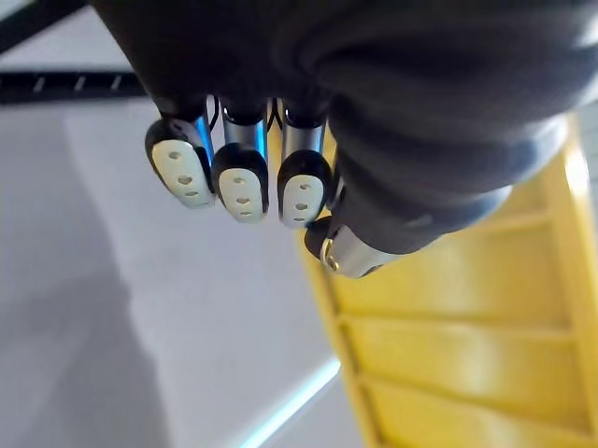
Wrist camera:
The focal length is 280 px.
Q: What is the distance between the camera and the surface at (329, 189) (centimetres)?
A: 10.0 centimetres
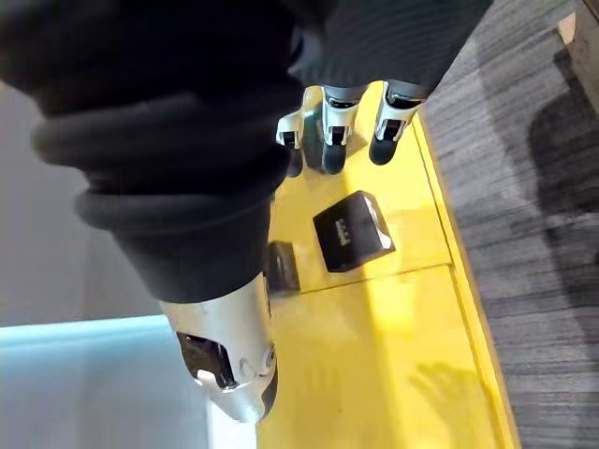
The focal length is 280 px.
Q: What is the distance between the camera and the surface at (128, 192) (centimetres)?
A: 4.8 centimetres
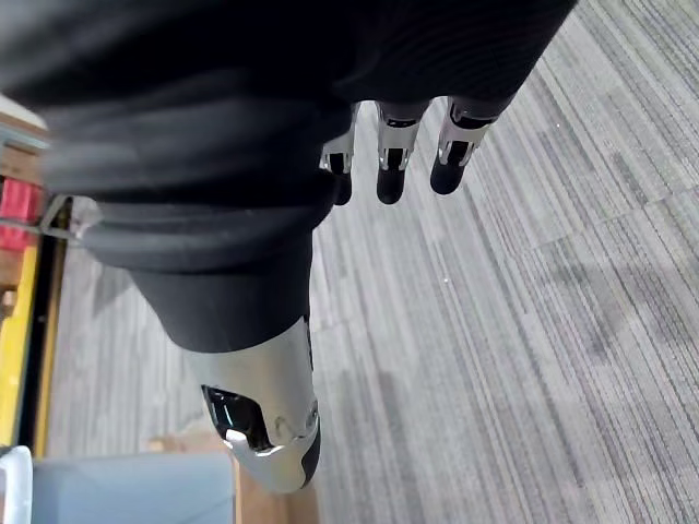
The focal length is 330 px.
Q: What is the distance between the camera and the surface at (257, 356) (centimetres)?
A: 6.6 centimetres
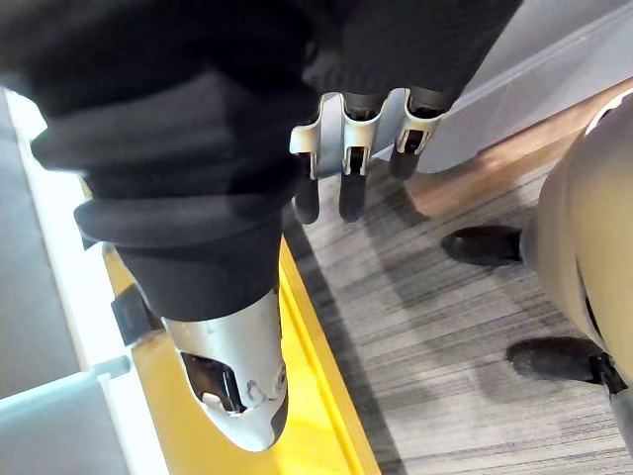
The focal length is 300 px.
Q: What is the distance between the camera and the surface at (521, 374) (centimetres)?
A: 52.5 centimetres
